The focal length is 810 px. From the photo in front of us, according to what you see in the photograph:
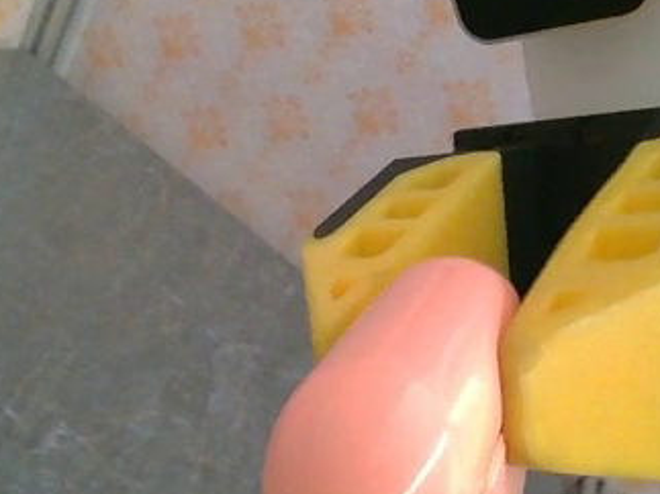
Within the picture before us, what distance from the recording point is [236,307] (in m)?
0.694

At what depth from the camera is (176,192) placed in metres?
0.787

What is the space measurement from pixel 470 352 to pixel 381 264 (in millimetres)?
39

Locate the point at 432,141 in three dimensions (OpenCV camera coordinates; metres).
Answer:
(0.097, -0.099, 0.765)

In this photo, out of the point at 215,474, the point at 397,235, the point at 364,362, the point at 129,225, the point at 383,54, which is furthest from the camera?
the point at 383,54

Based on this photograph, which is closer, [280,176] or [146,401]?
[146,401]

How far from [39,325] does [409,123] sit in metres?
0.387

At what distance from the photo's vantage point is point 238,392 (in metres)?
0.609

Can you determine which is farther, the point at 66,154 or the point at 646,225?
the point at 66,154

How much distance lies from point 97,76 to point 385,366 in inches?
34.25

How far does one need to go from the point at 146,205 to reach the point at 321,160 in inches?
7.11

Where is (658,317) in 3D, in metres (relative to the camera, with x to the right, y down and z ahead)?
(0.039, 0.008, 0.094)

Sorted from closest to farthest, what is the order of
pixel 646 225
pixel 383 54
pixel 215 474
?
pixel 646 225, pixel 215 474, pixel 383 54

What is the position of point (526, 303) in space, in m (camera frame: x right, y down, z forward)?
(0.025, 0.007, 0.100)

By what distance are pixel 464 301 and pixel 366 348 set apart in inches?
0.68

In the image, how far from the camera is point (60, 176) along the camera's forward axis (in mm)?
707

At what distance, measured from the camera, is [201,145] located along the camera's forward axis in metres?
0.862

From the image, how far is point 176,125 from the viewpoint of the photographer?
2.845 ft

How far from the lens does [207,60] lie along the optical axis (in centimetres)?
83.3

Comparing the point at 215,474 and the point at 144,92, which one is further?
the point at 144,92

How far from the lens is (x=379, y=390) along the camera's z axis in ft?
0.252

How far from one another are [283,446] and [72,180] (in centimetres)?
67.9

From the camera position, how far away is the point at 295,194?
0.824 m
